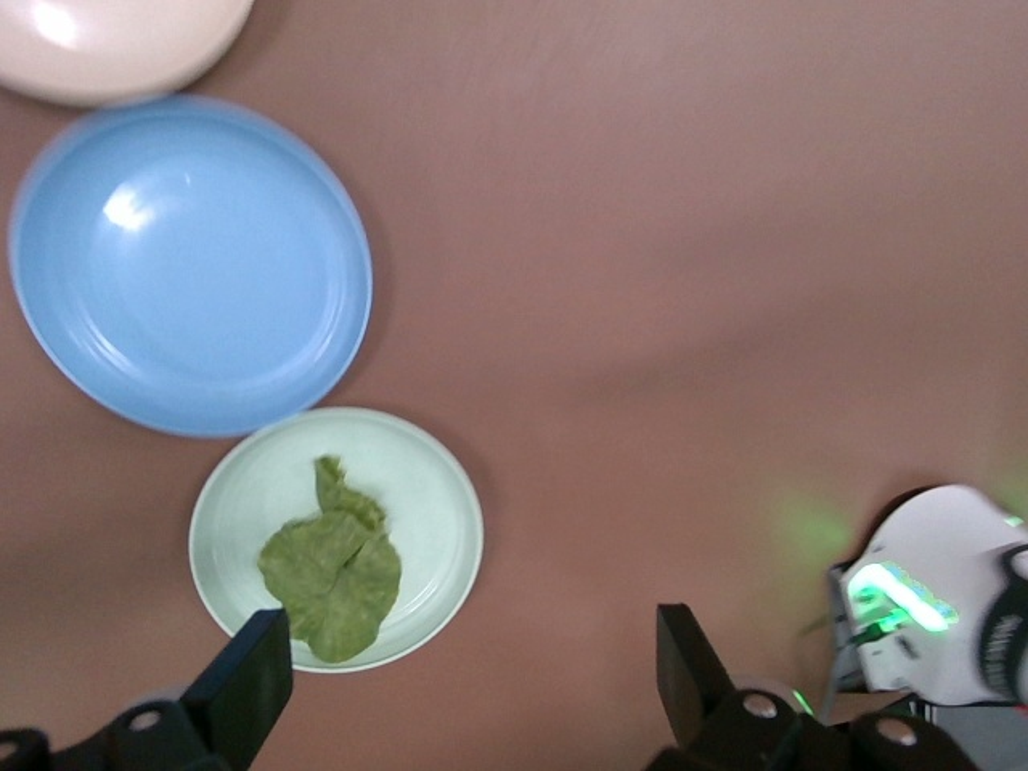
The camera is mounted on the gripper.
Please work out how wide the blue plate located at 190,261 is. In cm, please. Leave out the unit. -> 19.5
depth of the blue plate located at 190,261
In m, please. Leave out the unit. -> 0.372
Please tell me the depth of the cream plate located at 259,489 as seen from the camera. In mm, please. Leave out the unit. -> 413
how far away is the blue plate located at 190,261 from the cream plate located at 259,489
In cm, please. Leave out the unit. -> 15.2
